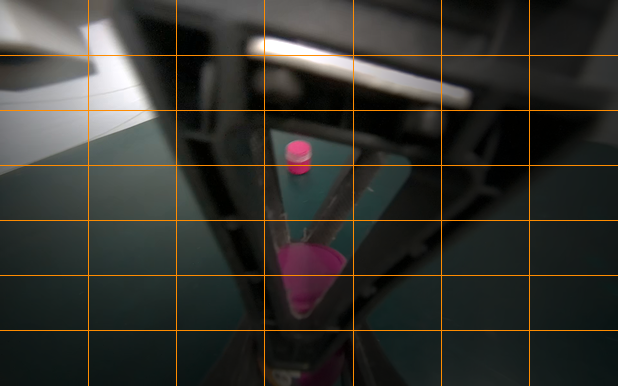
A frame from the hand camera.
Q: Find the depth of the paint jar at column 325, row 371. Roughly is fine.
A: about 6 centimetres
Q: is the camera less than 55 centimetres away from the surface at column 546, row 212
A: yes
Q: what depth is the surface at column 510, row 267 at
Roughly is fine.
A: about 22 centimetres
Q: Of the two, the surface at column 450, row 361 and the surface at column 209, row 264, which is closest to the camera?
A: the surface at column 450, row 361
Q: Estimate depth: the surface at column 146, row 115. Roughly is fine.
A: about 41 centimetres
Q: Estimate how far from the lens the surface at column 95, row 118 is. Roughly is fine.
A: about 36 centimetres
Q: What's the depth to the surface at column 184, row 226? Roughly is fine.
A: about 24 centimetres
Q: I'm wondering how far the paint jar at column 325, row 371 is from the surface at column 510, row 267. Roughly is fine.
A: about 25 centimetres
